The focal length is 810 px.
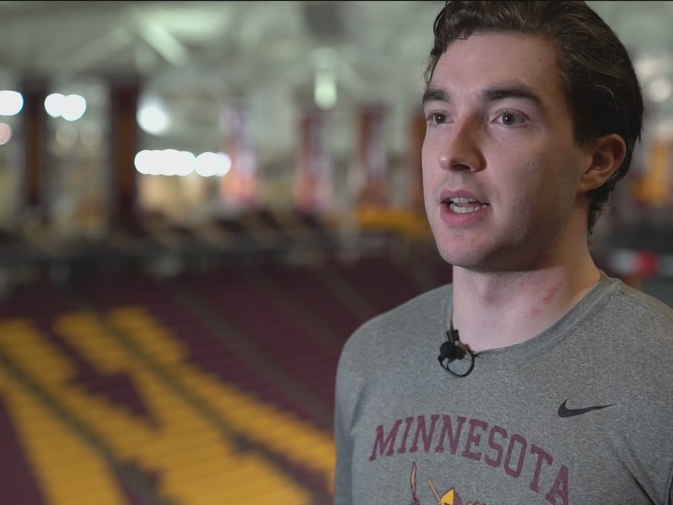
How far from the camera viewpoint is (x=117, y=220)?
13120 millimetres

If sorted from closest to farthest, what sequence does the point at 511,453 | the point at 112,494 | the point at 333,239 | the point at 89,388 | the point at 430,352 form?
the point at 511,453, the point at 430,352, the point at 112,494, the point at 89,388, the point at 333,239

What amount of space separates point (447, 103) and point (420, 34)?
1269cm

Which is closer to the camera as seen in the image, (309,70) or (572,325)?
(572,325)

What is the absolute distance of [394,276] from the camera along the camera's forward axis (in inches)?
561

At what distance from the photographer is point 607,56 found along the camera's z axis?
113 cm

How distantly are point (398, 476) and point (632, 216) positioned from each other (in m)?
19.8

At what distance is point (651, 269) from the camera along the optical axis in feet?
32.6

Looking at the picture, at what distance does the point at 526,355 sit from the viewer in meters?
1.13

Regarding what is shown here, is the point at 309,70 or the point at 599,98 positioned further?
the point at 309,70

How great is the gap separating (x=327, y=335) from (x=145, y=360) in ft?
9.97

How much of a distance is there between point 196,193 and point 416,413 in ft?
92.3

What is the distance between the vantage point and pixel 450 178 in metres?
1.11

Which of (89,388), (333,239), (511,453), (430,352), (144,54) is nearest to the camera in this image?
(511,453)

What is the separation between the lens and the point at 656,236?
35.7ft

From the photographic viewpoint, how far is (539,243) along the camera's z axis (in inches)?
43.8

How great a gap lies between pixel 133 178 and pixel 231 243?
1860mm

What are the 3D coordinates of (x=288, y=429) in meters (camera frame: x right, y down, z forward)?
(-0.52, 1.91, 8.81)

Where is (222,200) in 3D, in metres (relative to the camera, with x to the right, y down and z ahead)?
(-2.56, -1.17, 18.43)

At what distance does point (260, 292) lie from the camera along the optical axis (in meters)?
12.5

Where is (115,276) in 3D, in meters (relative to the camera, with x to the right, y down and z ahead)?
(-3.07, 0.33, 11.45)

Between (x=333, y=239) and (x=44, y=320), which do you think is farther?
(x=333, y=239)

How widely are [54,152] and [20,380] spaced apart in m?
8.96
